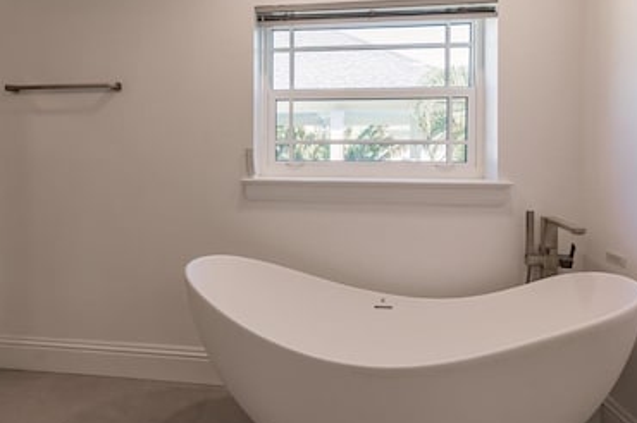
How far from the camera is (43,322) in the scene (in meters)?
2.36

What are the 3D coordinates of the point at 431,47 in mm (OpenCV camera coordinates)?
(521, -787, 2359)

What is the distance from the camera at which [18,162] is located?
7.39 feet

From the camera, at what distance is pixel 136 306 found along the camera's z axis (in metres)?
2.35

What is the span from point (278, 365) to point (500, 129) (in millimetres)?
1404

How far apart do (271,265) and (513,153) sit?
114 cm

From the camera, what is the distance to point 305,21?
224 cm

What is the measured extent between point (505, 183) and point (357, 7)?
3.28ft

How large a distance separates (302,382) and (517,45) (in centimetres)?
165

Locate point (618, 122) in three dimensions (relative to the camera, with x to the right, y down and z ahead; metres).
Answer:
(1.09, -0.34, 1.98)

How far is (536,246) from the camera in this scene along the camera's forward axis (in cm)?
225

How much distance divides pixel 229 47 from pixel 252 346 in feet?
4.44

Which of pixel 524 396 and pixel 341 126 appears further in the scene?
pixel 341 126

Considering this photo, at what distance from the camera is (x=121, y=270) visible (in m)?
2.33

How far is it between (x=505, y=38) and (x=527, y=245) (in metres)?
0.87

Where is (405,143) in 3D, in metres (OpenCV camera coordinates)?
(0.40, -0.33, 2.39)

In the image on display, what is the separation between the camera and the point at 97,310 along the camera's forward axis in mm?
2351

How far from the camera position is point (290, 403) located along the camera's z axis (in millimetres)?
1556

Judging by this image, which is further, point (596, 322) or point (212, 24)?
point (212, 24)

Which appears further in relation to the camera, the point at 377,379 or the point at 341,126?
the point at 341,126

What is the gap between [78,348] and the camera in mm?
2371
